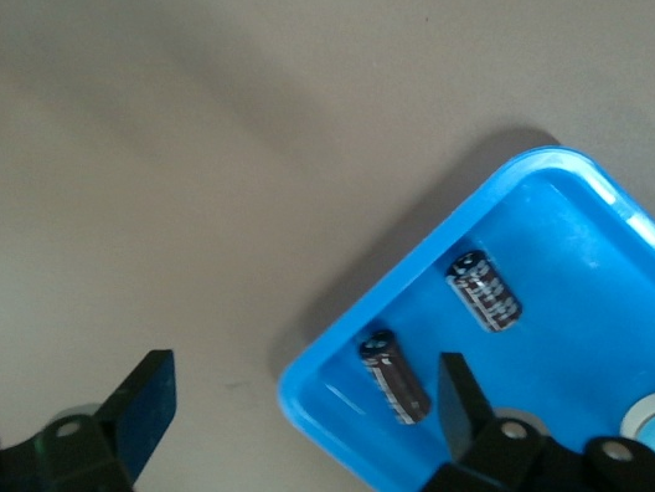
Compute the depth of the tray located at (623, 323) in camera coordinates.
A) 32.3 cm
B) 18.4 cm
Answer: A)
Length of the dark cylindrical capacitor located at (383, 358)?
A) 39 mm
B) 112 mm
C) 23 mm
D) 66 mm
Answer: D)
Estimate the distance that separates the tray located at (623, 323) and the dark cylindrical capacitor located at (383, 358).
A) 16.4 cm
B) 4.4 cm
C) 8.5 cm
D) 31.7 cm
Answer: A)
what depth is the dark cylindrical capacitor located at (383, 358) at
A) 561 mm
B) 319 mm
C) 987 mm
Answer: B)
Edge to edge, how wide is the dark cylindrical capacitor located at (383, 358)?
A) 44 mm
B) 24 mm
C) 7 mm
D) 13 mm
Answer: B)
